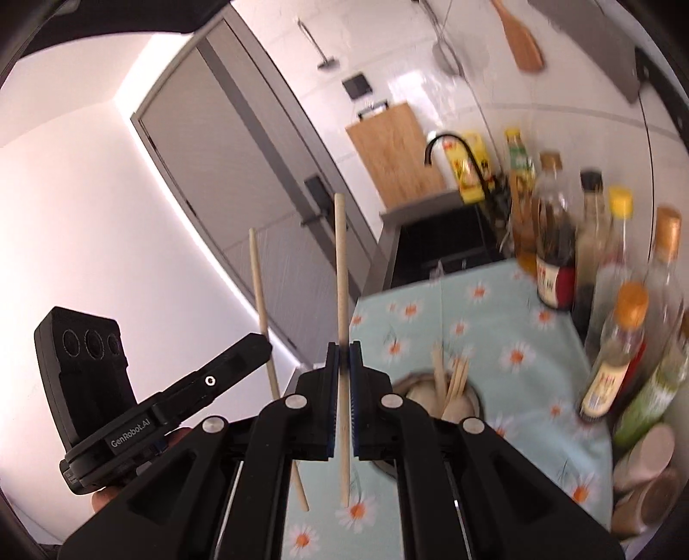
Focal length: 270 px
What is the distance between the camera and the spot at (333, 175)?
Roughly 1007 mm from the viewpoint.

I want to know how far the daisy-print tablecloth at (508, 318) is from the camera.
About 398 mm from the camera.

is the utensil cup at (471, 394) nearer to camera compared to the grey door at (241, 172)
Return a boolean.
true

